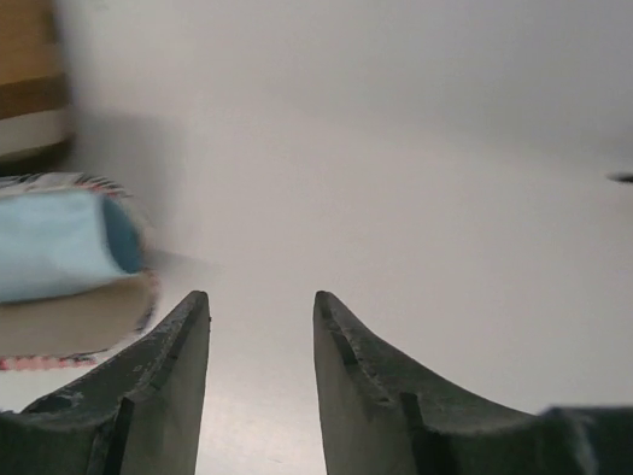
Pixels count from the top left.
If I'm looking through this camera, how far away is the blue cloth seen at (x=22, y=247) in centimeters?
Answer: 25.3
How far back from the lens is point (x=277, y=166) in centimeters?
Answer: 25.8
Taking 50 cm as the threshold, is point (x=302, y=29) beyond it from the camera?
Answer: No
Could you estimate how far point (x=426, y=186) is from the camera in centimeters?
Answer: 24.7
How far away does point (x=13, y=166) sit from the point where this was shot in centimeters?
Answer: 25.1
Find the distance between point (x=13, y=166) and point (x=129, y=330). (in centimeters)
Answer: 10.6
please estimate depth for point (x=252, y=138)
(in centimeters)
Answer: 25.9
